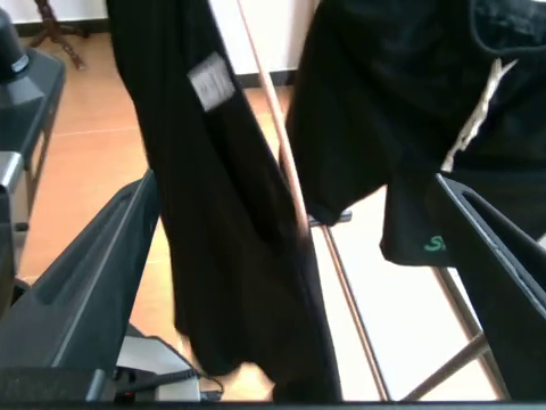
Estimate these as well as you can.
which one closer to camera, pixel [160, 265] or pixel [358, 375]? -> pixel [358, 375]
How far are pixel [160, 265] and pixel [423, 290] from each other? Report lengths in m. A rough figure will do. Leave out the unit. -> 1.0
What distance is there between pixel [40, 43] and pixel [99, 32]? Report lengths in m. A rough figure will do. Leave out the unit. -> 0.4
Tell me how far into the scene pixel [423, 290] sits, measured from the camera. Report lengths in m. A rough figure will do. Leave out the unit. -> 1.4
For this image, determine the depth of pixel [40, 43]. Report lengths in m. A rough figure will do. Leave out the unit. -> 2.2
